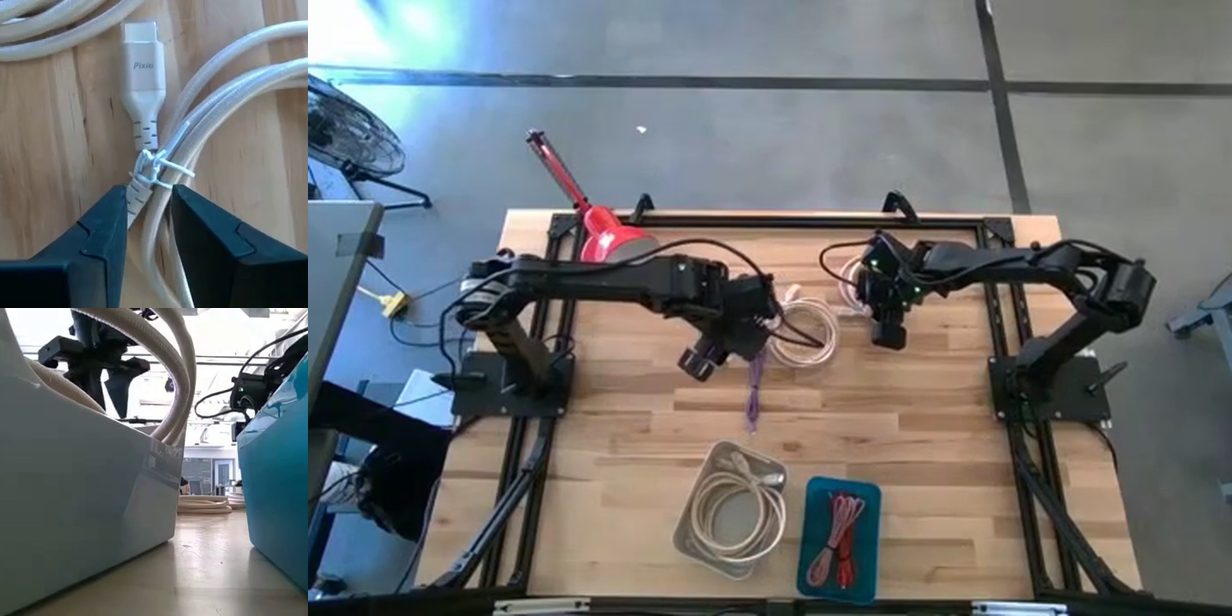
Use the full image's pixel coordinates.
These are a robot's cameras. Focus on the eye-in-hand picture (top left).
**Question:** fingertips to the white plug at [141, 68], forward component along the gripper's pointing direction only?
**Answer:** 3.3 cm

